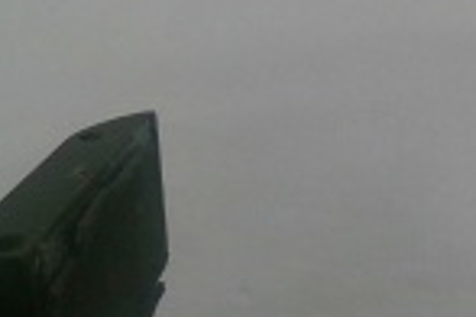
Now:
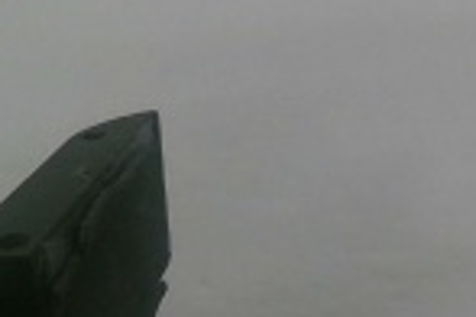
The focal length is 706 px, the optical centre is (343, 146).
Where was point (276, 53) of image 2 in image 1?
[310, 62]
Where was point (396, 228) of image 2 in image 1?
[423, 233]
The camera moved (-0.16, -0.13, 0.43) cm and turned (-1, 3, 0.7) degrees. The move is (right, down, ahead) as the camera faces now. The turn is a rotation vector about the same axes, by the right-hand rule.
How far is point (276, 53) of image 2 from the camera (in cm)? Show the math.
Same point in image 1: (310, 62)
Lens distortion: small
With the camera's turn undone = (310, 62) rotated by (1, -3, -0.7) degrees = (272, 50)
Parallax in x = 272 − 276 = -4 px, too small to triangulate
Estimated depth ≈ 17.0 cm
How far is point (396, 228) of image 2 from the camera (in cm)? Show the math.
Same point in image 1: (423, 233)
Lens distortion: small
With the camera's turn undone = (423, 233) rotated by (1, -3, -0.7) degrees = (387, 219)
Parallax in x = 387 − 396 = -9 px, too small to triangulate
Estimated depth ≈ 14.6 cm
